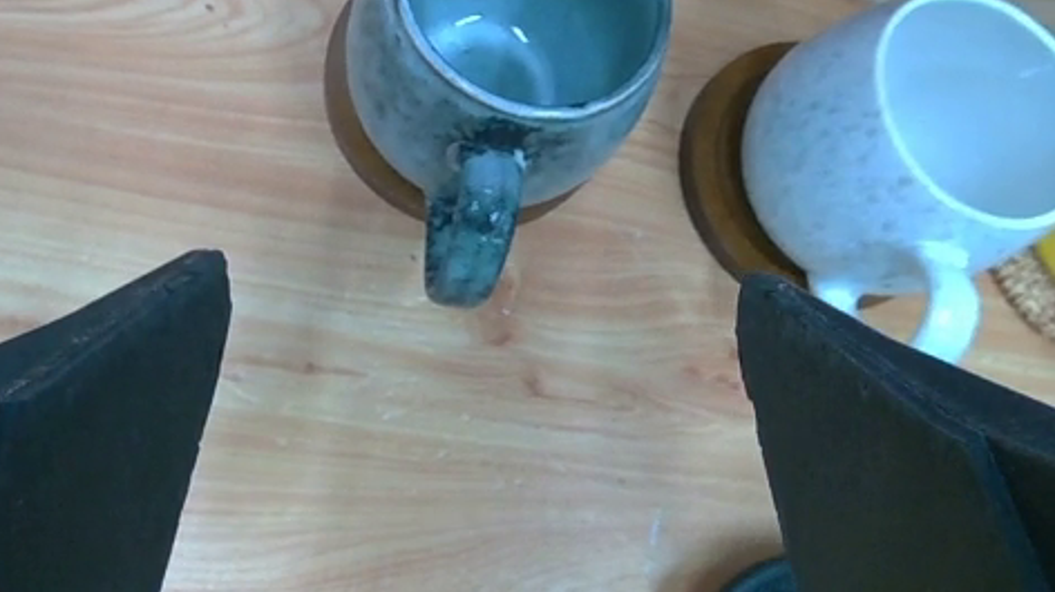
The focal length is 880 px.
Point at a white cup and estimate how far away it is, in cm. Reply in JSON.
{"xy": [924, 135], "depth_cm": 32.3}
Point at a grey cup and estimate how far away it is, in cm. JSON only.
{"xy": [506, 39], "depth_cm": 31.7}
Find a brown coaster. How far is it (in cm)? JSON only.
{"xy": [396, 199], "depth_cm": 30.4}
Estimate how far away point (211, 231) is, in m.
0.295
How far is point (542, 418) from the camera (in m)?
0.299
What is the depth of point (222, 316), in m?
0.147
